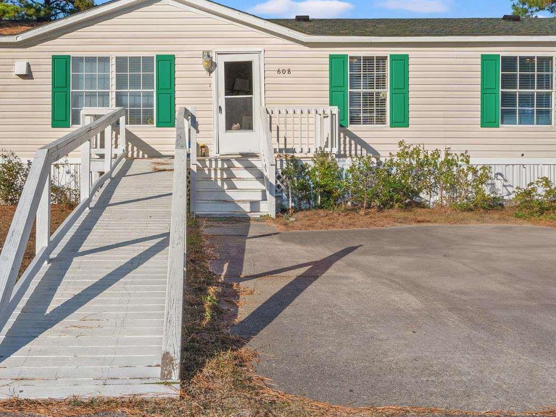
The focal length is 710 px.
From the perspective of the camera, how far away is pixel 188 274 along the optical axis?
671 centimetres

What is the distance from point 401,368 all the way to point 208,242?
4707 millimetres

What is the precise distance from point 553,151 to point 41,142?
944 centimetres

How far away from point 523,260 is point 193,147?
226 inches

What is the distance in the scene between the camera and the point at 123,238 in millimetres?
6722

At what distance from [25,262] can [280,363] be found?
357 centimetres

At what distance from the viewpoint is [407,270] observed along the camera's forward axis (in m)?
7.67

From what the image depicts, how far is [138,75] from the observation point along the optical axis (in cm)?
1290

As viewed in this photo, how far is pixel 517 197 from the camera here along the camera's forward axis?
1333cm

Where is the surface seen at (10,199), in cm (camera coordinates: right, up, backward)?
(-482, 15, -1232)

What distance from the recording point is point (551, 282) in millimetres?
7203

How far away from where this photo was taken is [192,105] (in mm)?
12991

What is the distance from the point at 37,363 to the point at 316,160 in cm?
888

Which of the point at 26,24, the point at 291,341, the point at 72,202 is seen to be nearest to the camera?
the point at 291,341

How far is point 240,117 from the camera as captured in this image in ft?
43.6

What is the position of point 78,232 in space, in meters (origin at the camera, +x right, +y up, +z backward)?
(-1.98, -0.24, -6.91)

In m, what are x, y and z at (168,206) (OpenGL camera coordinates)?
(-1.29, 0.03, -8.25)

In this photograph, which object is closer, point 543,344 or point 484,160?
point 543,344

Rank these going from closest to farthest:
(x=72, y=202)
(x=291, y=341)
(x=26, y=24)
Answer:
(x=291, y=341) < (x=72, y=202) < (x=26, y=24)

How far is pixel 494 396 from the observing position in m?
4.07

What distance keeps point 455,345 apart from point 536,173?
9694mm

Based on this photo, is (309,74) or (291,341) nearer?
(291,341)
